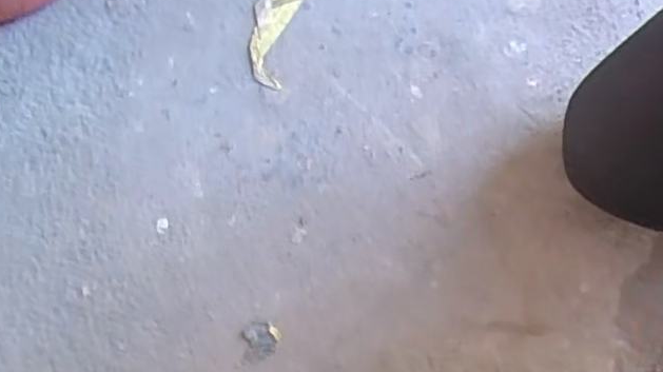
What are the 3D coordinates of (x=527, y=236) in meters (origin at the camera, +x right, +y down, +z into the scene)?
(0.183, 0.047, 0.591)

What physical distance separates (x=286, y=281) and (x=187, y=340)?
0.101 m

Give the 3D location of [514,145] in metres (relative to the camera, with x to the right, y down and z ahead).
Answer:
(0.177, -0.039, 0.616)

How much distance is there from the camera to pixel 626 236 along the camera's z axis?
58.1 centimetres

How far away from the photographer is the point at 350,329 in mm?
568

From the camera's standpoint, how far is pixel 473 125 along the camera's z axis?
0.623m

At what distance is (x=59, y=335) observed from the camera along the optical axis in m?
0.578

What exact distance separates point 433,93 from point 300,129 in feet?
0.443

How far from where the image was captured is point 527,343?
0.566m

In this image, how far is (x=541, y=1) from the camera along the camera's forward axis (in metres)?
0.657

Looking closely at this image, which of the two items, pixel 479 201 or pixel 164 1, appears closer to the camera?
pixel 479 201

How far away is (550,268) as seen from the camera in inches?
22.94

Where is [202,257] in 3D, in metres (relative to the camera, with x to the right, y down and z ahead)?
(-0.116, 0.065, 0.592)

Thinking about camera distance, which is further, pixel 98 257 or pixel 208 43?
pixel 208 43

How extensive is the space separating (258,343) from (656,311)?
1.177 feet

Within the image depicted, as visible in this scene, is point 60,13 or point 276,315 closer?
point 276,315

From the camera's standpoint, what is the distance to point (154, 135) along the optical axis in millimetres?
628

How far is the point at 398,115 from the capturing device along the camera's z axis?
62.6cm

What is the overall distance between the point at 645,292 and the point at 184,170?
0.441 m

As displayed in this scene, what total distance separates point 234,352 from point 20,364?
186mm

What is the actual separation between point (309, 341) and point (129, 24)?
1.192 ft
